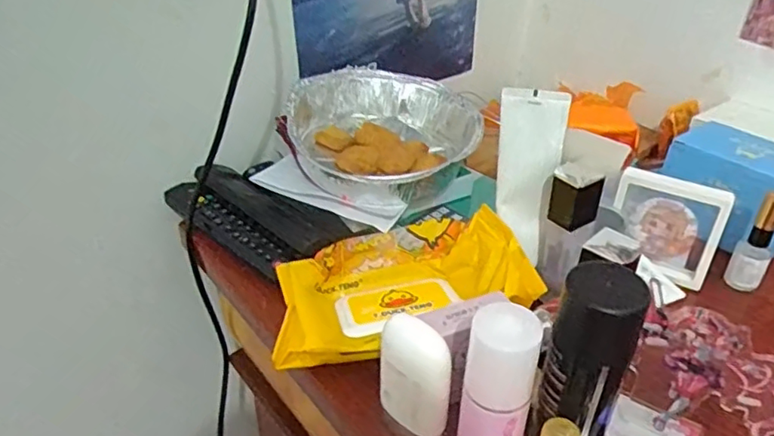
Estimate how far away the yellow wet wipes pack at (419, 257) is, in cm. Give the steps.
Opposite edges: (271, 358), (537, 269)
Real size ≈ 22.4 cm
Size in pixels = √((537 − 271)² + (358 − 269)²) = 280 px
Focal length ≈ 600 px
Distance from the camera = focal length × real size ÷ size in pixels = 600 × 22.4 ÷ 280 = 48.0 cm
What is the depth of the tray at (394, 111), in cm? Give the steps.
Opposite edges: (284, 106), (475, 149)
Real size ≈ 19.4 cm
Size in pixels = √((475 − 284)² + (149 − 106)²) = 196 px
Distance from the camera = focal length × real size ÷ size in pixels = 600 × 19.4 ÷ 196 = 59.4 cm
